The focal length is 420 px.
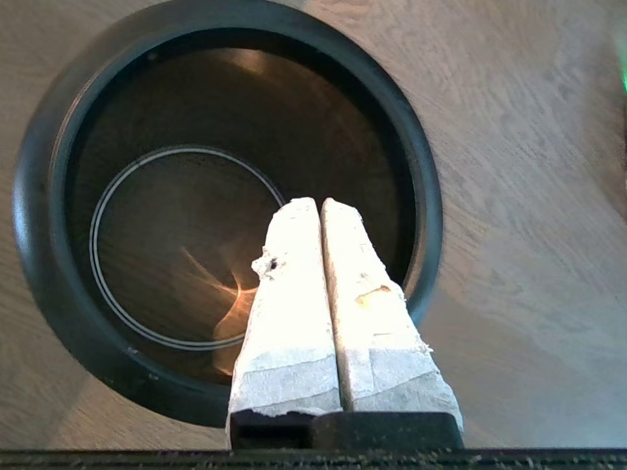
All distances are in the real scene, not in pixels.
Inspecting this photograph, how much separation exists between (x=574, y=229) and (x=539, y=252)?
8.1 centimetres

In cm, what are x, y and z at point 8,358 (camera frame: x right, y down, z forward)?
(-30.8, 12.5, 39.8)

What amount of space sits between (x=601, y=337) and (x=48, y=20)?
87.3 cm

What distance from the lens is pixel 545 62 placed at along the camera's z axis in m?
0.704

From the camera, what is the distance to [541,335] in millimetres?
636

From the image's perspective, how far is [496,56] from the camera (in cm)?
66.7

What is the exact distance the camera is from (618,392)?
2.231 feet

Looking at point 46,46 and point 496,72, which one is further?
point 496,72

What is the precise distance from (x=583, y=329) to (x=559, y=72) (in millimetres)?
411

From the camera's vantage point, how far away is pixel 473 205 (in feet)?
2.027

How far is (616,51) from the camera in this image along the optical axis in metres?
0.760

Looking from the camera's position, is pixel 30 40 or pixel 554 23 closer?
pixel 30 40

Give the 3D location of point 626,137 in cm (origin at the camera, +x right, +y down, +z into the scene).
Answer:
(52.2, -16.3, 73.7)

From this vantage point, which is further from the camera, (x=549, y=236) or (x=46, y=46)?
(x=549, y=236)

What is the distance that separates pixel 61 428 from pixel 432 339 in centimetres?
45.1

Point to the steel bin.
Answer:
(39, 261)

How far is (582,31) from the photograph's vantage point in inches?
29.20

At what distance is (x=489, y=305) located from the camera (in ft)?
2.000
